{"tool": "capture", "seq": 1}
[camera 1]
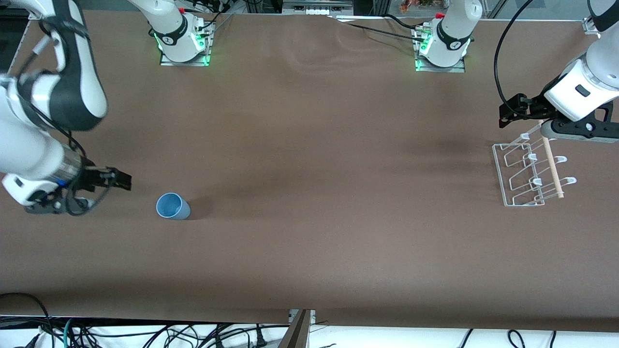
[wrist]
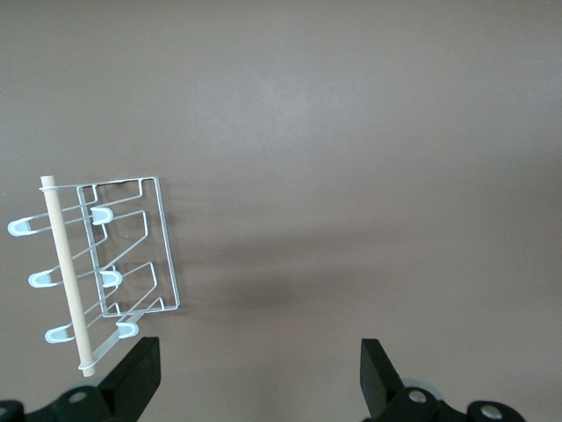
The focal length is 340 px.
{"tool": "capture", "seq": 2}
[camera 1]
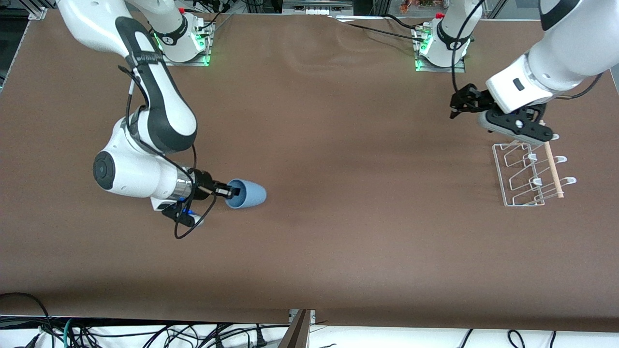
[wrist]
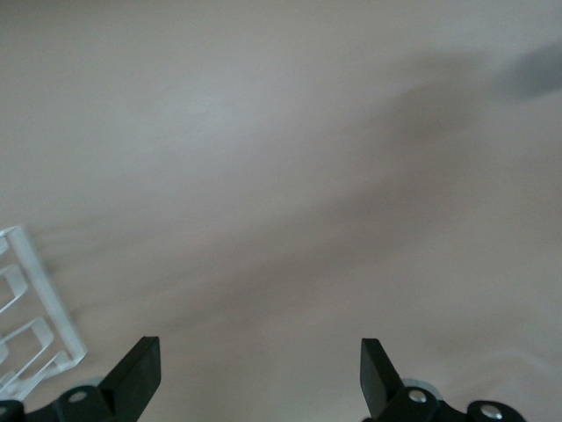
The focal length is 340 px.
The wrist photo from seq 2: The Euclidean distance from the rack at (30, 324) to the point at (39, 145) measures 27.4 centimetres.
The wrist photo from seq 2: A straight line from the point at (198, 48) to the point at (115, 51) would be 11.6 centimetres long.
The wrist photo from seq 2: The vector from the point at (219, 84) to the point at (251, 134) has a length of 8.8 centimetres.
